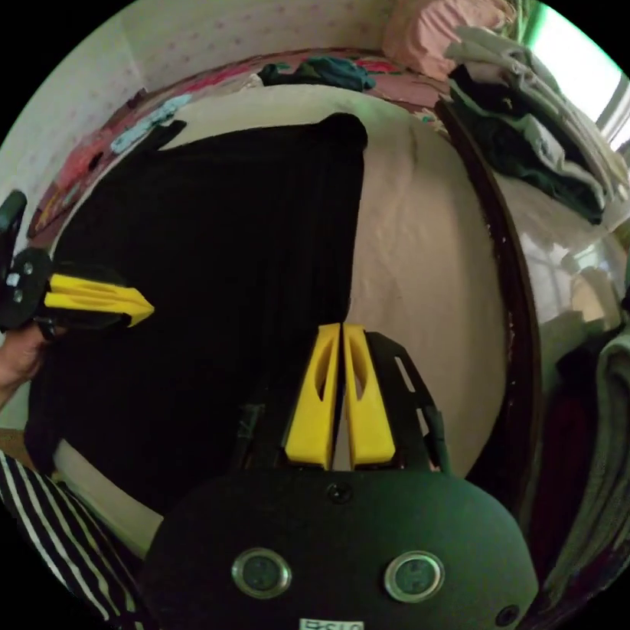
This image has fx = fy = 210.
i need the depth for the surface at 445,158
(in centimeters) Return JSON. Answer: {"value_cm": 25.0}
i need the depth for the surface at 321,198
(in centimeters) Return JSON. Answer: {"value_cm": 23.2}
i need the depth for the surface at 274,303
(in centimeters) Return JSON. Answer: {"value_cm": 19.9}
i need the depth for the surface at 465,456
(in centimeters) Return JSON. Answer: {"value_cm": 14.5}
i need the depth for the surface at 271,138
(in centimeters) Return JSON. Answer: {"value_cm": 28.2}
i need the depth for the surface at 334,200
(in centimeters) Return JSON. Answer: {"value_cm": 23.0}
